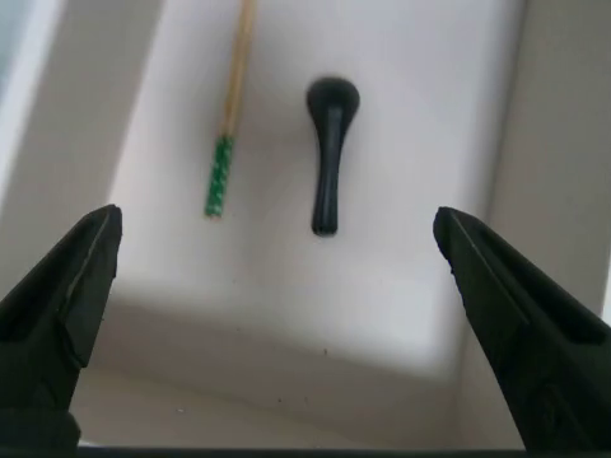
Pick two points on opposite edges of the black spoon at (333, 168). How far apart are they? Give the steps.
True size ≈ 13.4 cm
Opposite edges: (333, 78), (333, 233)
Size in the image = 233 − 78 = 155 px
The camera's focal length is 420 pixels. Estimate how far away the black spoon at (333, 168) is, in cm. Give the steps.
Depth = focal length × true size / size in the image = 420 × 13.4 / 155 = 36.3 cm
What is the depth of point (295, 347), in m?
0.348
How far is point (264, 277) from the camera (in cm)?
36.1
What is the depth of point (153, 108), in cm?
38.4
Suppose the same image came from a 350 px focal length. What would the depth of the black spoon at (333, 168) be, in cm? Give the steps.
Depth = focal length × true size / size in the image = 350 × 13.4 / 155 = 30.3 cm
